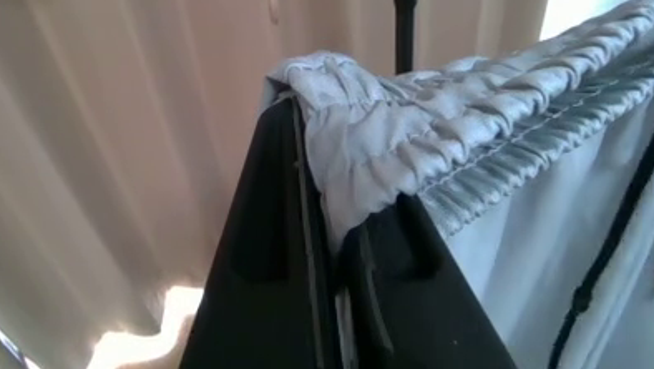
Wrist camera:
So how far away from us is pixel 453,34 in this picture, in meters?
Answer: 1.201 meters.
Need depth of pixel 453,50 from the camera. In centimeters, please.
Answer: 123.6 centimeters.
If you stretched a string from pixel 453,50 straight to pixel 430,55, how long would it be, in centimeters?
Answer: 7.6 centimeters.
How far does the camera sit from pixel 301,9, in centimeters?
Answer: 91.3 centimeters.
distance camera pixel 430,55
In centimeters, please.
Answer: 119.3 centimeters.
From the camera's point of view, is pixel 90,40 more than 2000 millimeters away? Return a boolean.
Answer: False
